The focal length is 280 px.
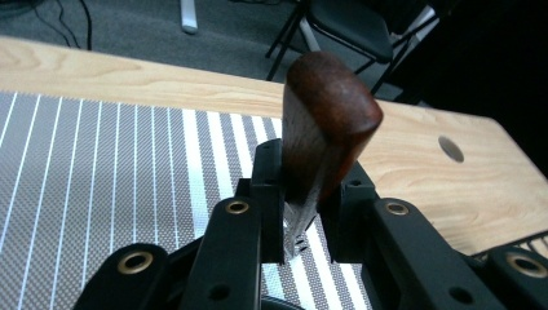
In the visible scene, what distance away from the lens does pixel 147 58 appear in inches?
43.31

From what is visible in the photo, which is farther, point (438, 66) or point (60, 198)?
point (438, 66)

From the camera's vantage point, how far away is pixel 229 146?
248mm

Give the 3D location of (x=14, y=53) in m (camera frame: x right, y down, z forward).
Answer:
(-0.196, -0.077, 0.211)

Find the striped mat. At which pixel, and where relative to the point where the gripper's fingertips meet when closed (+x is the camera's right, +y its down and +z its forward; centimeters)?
[97,168], offset (-13.0, 0.2, 7.6)

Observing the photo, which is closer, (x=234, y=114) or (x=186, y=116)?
(x=186, y=116)

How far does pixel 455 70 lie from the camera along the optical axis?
1.282 meters

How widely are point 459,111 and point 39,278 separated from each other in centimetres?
153.0

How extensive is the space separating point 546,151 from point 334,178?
1351 millimetres

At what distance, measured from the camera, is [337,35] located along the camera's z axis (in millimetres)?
973

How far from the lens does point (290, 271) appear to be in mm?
206

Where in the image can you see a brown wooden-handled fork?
(323,129)

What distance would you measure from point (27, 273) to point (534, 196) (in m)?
0.632

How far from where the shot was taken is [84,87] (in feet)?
0.721

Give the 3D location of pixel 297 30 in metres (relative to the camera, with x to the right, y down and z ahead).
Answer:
(0.147, -0.776, 1.737)

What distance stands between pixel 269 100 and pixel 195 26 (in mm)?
1150

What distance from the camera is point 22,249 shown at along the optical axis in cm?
15.0

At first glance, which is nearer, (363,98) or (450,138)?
(363,98)

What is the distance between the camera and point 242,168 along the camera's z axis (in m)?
0.241
